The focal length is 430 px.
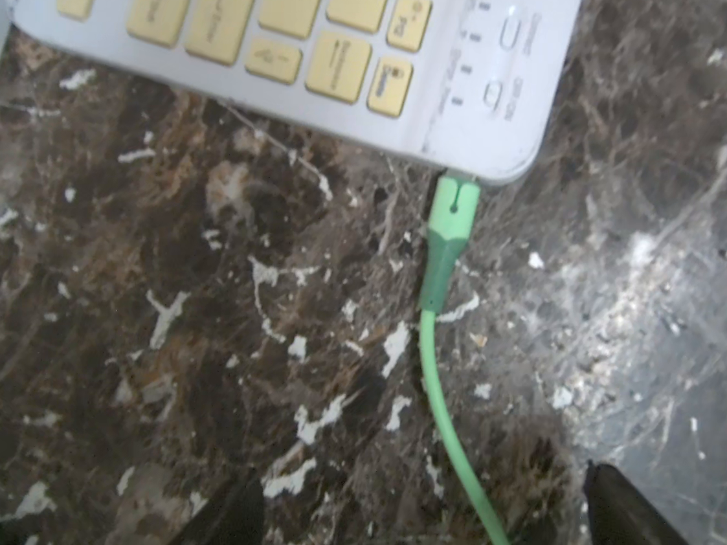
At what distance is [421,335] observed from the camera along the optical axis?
107 mm

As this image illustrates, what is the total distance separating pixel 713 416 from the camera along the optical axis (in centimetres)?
10.0

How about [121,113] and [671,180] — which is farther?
[121,113]

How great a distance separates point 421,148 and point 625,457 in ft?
0.293

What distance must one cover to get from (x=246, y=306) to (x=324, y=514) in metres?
0.054

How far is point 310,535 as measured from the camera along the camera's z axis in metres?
0.118

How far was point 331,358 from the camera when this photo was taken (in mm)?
117

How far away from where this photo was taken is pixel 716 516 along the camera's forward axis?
0.100 m

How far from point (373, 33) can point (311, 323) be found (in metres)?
0.073

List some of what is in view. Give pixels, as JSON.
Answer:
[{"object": "green cable", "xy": [434, 382]}]

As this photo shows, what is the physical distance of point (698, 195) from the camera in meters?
0.100

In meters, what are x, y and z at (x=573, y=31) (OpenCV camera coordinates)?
(0.056, -0.060, 0.105)

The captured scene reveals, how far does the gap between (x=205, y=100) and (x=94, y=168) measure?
0.035 m

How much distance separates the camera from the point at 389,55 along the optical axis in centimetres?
10.9

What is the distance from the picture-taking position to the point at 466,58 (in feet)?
0.346

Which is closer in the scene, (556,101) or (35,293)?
(556,101)

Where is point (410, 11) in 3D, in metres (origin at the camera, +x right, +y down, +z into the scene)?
(0.013, -0.063, 0.108)

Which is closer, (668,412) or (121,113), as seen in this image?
(668,412)
